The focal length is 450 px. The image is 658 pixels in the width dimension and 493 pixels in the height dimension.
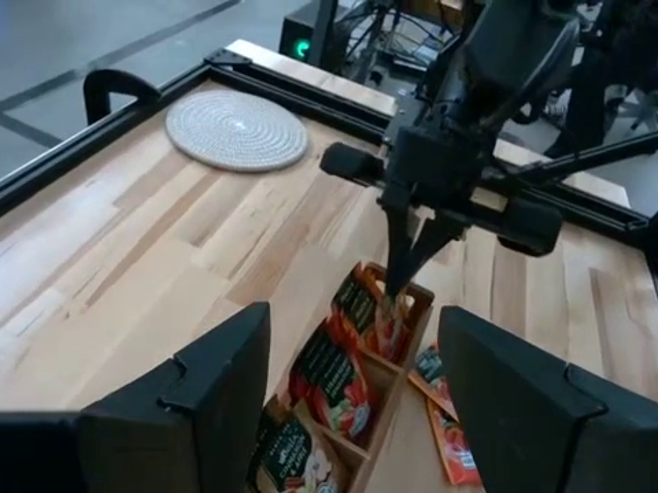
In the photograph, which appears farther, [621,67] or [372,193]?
[621,67]

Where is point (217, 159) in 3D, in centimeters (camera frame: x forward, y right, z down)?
(56.6, -14.3, -11.1)

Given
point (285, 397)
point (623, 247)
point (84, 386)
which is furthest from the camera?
point (623, 247)

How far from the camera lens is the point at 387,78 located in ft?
9.137

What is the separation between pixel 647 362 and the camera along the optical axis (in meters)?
0.502

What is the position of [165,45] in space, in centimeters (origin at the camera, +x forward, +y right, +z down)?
(268.0, -99.7, -122.1)

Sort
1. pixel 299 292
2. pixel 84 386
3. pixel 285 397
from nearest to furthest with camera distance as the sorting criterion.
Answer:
pixel 285 397 → pixel 84 386 → pixel 299 292

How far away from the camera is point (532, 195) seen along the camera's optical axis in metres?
0.673

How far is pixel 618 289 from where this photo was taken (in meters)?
0.586

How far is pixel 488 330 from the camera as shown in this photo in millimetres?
90

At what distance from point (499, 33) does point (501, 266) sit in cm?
35.4

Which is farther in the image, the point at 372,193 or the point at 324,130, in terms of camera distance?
the point at 324,130

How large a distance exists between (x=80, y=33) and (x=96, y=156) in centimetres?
258.0

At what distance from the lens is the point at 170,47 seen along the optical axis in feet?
8.804

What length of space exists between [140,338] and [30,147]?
181.1 cm

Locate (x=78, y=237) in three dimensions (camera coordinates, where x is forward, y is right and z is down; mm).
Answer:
(436, -249, -9)

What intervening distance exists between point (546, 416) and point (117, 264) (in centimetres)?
42.8

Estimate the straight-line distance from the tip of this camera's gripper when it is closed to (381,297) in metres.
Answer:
0.307

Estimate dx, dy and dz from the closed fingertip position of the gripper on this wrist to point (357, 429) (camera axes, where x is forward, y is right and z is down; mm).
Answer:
(229, 13, 120)

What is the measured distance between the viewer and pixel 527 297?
0.531 meters

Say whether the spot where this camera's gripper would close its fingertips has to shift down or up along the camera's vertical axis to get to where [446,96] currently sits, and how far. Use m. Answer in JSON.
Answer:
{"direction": "up", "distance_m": 0.135}

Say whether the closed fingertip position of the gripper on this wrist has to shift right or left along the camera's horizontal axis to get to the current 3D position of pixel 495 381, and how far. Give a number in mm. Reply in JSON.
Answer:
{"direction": "right", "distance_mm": 21}

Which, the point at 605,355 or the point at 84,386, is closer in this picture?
the point at 84,386

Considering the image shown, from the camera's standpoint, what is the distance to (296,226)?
52.2cm

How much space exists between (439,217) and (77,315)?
0.314m

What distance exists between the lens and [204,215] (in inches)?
19.64

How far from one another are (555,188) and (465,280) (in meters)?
0.288
